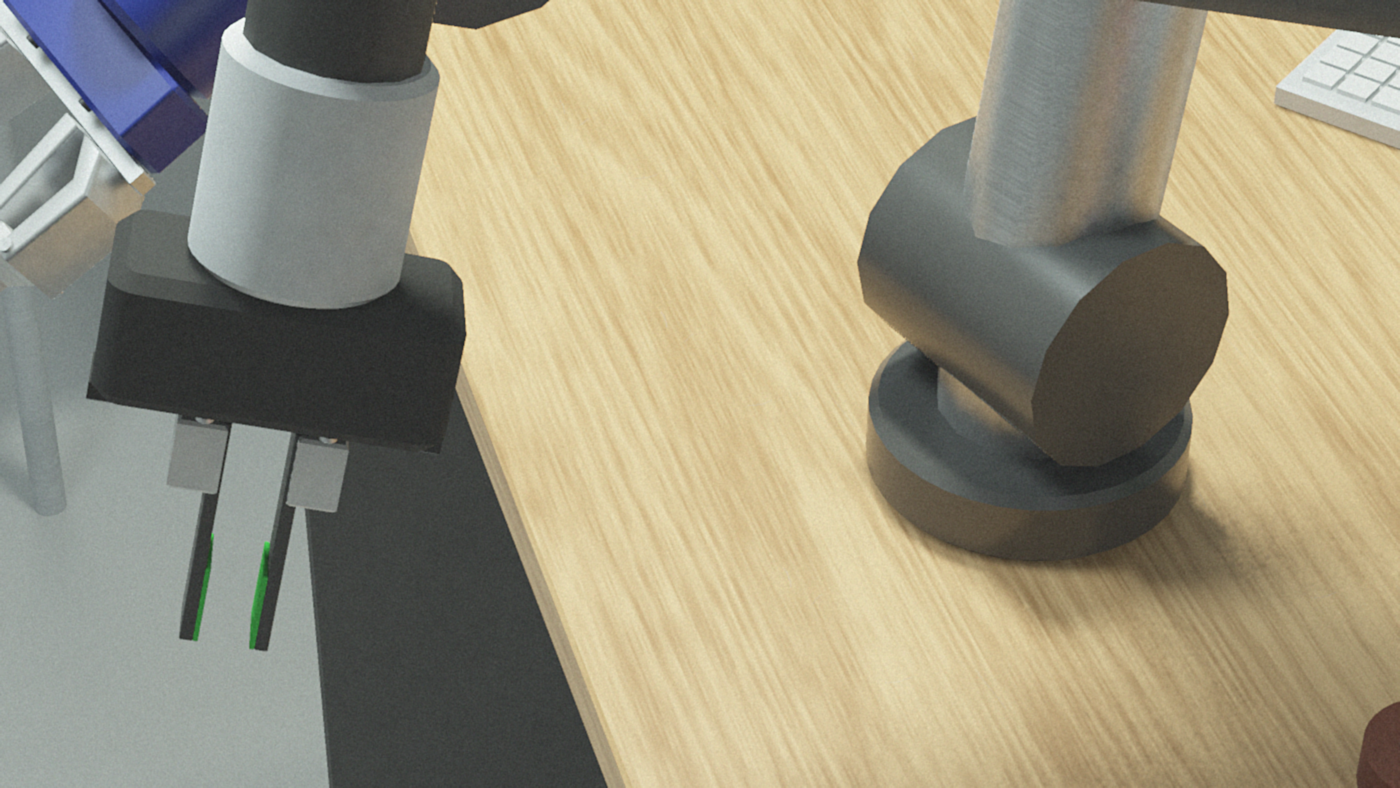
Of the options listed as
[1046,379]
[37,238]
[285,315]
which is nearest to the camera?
[285,315]

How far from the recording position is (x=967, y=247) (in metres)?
1.29

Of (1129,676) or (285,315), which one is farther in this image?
(1129,676)

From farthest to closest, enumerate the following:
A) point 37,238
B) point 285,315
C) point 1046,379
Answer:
point 1046,379
point 37,238
point 285,315

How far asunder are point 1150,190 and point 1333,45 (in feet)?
1.32

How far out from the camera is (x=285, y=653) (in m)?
2.57

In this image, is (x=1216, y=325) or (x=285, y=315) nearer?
(x=285, y=315)

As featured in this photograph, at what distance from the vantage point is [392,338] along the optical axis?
33.60 inches

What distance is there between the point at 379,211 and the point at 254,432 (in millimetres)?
1981

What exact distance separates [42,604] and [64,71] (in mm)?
1710

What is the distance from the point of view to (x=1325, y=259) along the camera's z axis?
1.50m

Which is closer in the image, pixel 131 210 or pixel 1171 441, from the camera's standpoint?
pixel 131 210

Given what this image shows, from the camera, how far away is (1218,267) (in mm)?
1288

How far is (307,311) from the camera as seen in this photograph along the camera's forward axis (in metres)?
0.85

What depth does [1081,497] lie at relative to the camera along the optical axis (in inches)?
51.51

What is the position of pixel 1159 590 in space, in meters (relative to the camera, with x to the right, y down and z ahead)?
(0.190, 0.081, 1.315)

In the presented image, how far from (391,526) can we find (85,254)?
1.16 m

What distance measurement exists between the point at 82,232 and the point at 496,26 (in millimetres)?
731

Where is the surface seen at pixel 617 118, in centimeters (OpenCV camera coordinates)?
(-4.1, -13.8, 159.2)

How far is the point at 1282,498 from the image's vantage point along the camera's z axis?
136.2 centimetres

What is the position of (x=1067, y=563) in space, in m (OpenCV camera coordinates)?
(0.154, 0.071, 1.328)

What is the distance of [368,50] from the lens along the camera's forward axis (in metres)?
0.82

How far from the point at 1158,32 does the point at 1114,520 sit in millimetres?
217
